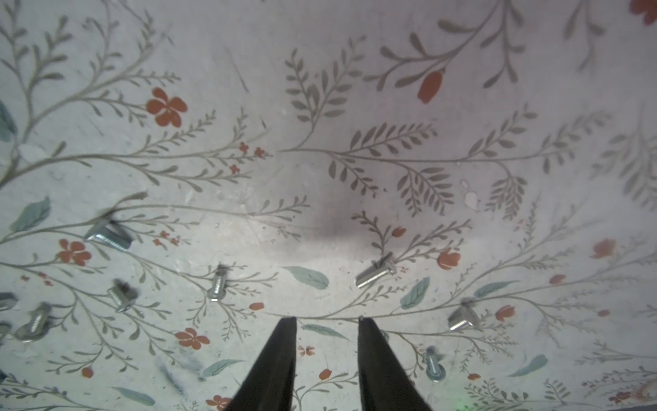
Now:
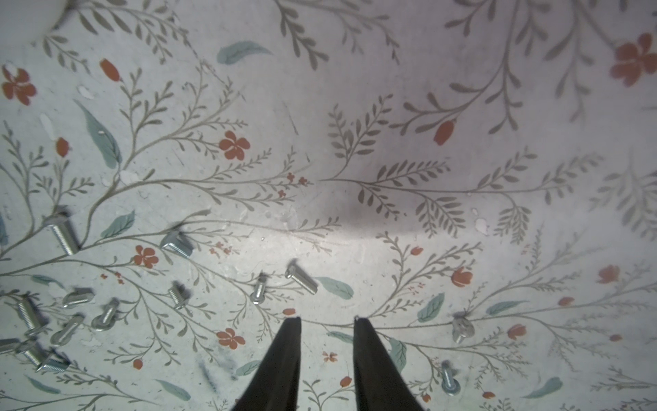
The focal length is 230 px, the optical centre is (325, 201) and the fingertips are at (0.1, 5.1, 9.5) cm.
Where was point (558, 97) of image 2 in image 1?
[567, 38]
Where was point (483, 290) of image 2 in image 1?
[472, 272]
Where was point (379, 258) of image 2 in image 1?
[356, 242]
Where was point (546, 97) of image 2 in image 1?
[553, 39]
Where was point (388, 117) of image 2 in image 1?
[362, 67]
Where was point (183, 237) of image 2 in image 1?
[117, 227]
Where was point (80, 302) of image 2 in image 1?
[2, 309]
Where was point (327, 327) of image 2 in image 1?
[302, 321]
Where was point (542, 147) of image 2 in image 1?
[544, 103]
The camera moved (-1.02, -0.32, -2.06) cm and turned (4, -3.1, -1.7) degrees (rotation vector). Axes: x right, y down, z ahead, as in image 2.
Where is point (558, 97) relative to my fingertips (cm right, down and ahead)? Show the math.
Same point in image 1: (567, 38)
Lens distortion: small
With the camera's turn undone = (567, 38) rotated by (-4, 3.1, 1.7) degrees = (587, 60)
Parallax in y = 60 - 97 = -37 px
Pixels from centre = 60 - 201 = -141 px
Depth = (focal length * move down - pixels from centre * move ahead) / parallax = (230 * (-0.32) - (-141) * (-2.06)) / (-37) = (-73.6 - 290.46) / (-37) = -364.06 / (-37) = 9.8 cm
Right of the camera ≈ 10.0 cm
Down from the camera ≈ -4.2 cm
Offset = (right, down, depth) - fingertips = (10.0, -4.2, 9.8) - (0.1, 5.1, 9.5) = (9.9, -9.3, 0.3) cm
Would closing now pinch that exact spot? no
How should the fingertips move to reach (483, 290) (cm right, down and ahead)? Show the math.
Same point in image 1: (472, 272)
Lens distortion: small
With the camera's turn undone = (472, 272) rotated by (-4, 3.1, 1.7) degrees = (492, 298)
Parallax in x = 492 - 483 = 9 px, too small to triangulate
Depth ≈ 13.8 cm
Right of the camera ≈ 9.5 cm
Down from the camera ≈ 5.0 cm
Offset = (right, down, depth) - fingertips = (9.5, 5.0, 13.8) - (0.1, 5.1, 9.5) = (9.4, -0.1, 4.3) cm
Would closing now pinch that exact spot? no
